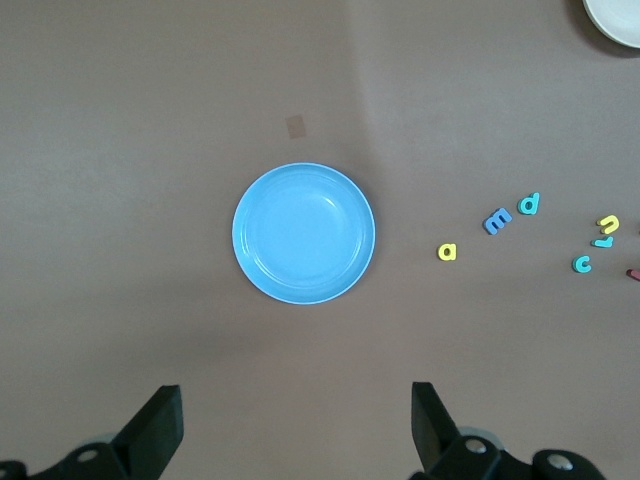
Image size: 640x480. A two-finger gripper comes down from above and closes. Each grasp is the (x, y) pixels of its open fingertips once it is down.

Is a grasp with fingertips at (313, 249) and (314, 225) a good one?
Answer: No

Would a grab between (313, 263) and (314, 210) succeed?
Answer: Yes

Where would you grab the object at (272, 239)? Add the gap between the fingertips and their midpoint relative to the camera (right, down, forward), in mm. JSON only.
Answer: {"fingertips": [[309, 255], [314, 217]], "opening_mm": 56, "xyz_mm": [-16, -12, 562]}

